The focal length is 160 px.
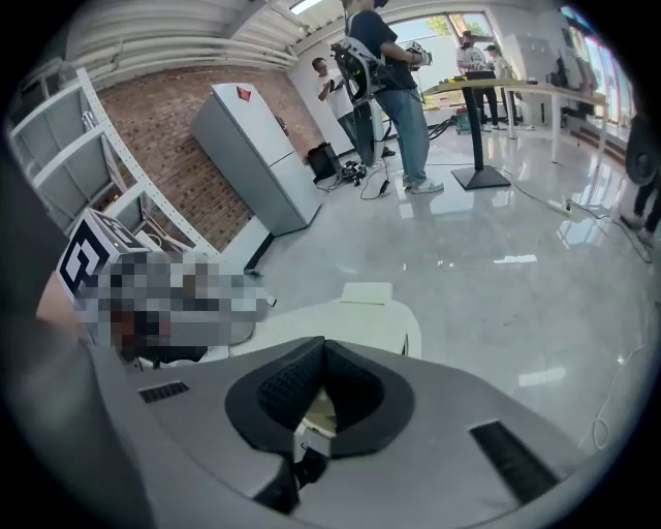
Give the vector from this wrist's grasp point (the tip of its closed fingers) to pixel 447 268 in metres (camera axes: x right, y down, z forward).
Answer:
(0.561, -0.030, 0.503)

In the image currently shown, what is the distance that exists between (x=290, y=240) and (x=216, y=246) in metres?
0.715

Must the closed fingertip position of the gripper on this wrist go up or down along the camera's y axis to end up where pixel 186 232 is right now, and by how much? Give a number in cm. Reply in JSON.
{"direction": "up", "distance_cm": 19.4}

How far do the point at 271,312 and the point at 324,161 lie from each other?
250.8cm

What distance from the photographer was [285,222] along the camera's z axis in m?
1.533

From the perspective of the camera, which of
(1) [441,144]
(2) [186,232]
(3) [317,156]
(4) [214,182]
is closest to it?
(2) [186,232]

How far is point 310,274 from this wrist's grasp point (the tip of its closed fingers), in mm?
950

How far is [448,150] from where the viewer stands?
1.341m

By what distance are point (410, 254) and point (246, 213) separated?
1.606m

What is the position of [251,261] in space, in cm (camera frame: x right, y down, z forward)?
(-77.7, -1.2, 151.9)

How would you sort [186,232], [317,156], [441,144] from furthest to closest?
[317,156] > [441,144] > [186,232]

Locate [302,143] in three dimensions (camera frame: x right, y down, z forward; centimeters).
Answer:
(-45.0, -219.5, 242.5)

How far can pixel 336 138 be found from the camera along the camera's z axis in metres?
3.099

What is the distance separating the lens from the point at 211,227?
1.222 meters

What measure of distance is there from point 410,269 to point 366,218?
0.603 meters

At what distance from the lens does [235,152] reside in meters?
1.024

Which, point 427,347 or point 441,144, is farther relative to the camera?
point 441,144

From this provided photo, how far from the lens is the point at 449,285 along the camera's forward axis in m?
0.558

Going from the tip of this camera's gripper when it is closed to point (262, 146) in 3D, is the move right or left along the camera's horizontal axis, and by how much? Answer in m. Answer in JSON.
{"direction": "left", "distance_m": 0.502}

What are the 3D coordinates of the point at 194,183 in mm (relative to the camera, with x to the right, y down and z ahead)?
(-1193, -721, 1067)

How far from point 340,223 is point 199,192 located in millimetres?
1318

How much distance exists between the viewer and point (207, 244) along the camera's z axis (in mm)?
669

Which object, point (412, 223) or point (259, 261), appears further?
point (259, 261)

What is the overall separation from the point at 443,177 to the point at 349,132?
4.912ft

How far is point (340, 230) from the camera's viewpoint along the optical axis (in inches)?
48.33

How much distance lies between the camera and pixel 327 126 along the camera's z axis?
2.902m

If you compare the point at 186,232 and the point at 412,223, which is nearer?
the point at 186,232
